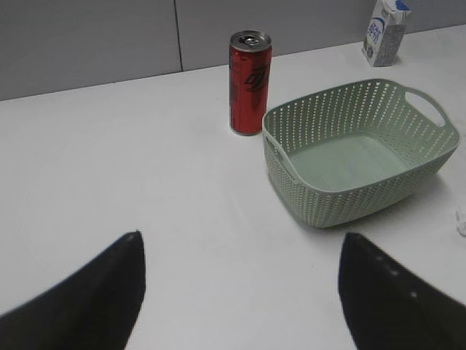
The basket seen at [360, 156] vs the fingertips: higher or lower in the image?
higher
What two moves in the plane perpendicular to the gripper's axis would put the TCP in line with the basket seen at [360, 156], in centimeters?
right by 17.5 / down by 9.5
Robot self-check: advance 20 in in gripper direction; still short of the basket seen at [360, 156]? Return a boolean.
false
